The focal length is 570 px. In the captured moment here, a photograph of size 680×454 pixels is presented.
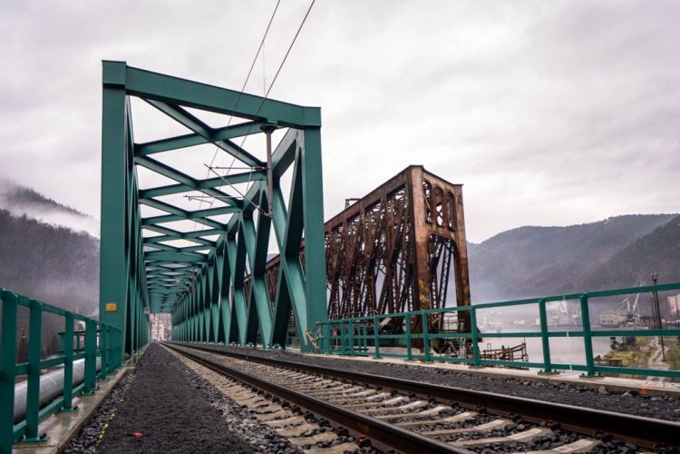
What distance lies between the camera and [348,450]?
4.36 m

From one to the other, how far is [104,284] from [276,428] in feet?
40.1

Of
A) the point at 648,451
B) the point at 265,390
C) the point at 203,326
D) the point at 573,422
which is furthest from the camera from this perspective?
the point at 203,326

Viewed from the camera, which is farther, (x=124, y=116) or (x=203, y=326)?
(x=203, y=326)

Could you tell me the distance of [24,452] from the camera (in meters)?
4.27

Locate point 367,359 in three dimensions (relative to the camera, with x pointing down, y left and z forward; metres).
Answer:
(3.42, -0.72, 14.78)

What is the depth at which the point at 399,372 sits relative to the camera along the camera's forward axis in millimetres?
10258

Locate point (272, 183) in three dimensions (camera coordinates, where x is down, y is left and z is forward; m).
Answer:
(-1.76, 2.76, 23.31)

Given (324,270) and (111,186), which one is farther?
(324,270)

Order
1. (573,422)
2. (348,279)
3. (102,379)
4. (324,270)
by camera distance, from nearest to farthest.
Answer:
(573,422) → (102,379) → (324,270) → (348,279)

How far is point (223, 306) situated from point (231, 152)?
63.2 ft

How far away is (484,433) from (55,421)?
4173 mm

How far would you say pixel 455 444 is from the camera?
14.0 feet

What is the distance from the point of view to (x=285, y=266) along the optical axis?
21391mm

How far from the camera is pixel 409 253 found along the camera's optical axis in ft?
76.8

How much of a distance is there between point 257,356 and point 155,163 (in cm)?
1106

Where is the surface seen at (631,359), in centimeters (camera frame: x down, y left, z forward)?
(894, -1976, 3869)

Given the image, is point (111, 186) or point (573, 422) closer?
point (573, 422)

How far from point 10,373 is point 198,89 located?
56.9 ft

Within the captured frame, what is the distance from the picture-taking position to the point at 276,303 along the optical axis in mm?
22703

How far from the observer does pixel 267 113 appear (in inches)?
834

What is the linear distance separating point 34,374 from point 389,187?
2074 centimetres

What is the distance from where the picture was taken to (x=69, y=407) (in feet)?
21.1
